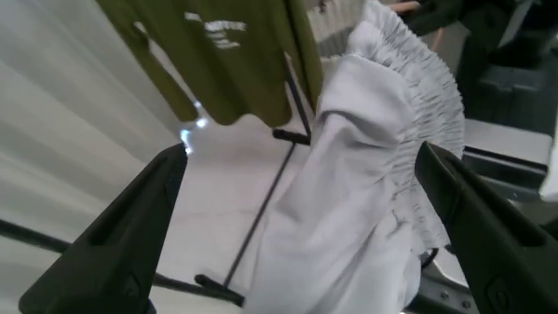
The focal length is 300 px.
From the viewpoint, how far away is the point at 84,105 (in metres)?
1.133

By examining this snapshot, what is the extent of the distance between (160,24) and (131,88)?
0.763 meters

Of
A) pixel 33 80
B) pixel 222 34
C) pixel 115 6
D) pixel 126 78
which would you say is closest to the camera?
pixel 115 6

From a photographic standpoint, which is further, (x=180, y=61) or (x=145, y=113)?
(x=145, y=113)

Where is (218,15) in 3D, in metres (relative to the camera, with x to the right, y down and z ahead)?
(-0.128, -0.299, 0.635)

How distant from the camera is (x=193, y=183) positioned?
4.790 feet

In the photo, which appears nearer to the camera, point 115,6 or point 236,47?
point 115,6

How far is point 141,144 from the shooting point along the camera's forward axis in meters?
1.417

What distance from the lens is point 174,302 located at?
1.186 meters

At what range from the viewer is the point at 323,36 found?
126.0cm

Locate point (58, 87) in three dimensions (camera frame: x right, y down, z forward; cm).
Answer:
(-77.3, -24.5, 103.8)

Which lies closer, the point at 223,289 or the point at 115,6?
the point at 115,6

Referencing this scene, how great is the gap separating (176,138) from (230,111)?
794 mm

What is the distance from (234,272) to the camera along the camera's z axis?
1182mm

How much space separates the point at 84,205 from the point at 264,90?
95.2cm

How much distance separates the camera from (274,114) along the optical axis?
0.920 m

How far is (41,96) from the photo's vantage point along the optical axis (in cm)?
100.1

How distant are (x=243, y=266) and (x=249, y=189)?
338 millimetres

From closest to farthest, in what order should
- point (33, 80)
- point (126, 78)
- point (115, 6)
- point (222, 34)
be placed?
point (115, 6) → point (222, 34) → point (33, 80) → point (126, 78)

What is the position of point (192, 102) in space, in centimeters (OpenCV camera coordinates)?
(-24.4, -15.4, 84.6)

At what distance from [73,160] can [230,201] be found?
0.649 m

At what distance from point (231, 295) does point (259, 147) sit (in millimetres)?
670

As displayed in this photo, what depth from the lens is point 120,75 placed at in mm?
1216
